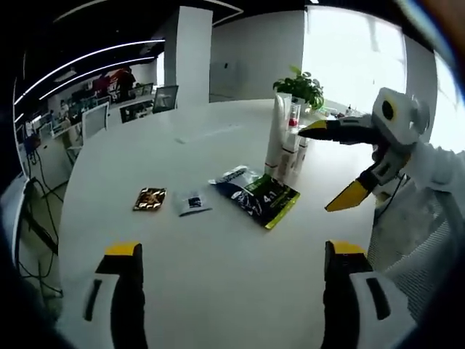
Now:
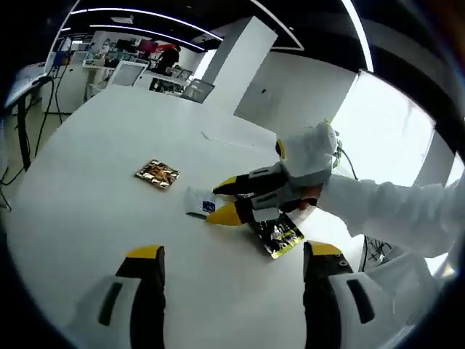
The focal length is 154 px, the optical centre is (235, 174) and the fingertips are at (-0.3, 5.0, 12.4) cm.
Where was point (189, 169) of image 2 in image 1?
[173, 181]
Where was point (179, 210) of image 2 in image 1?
[173, 219]
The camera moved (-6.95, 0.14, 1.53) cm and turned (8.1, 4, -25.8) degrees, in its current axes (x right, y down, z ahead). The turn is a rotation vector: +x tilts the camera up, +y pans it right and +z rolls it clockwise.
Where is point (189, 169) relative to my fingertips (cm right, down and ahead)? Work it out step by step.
Match in image 1: (173, 181)
Lens distortion: too large to triangulate
Depth by eye ≈ 29.3 cm
Right of the camera ≈ -9.1 cm
Down from the camera ≈ -1.0 cm
Offset = (right, down, depth) - fingertips = (-9.1, -1.0, 29.3) - (-0.3, 5.0, 12.4) = (-8.8, -6.0, 16.9) cm
Would closing now pinch that exact spot? no
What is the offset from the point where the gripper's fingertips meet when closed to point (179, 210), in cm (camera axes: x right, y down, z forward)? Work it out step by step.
Match in image 1: (173, 219)
Lens distortion: too large to triangulate
Depth by eye ≈ 20.3 cm
Right of the camera ≈ -8.0 cm
Down from the camera ≈ 5.0 cm
Offset = (right, down, depth) - fingertips = (-8.0, 5.0, 20.3) - (-0.3, 5.0, 12.4) = (-7.7, 0.0, 7.9) cm
Would closing now pinch that exact spot? no
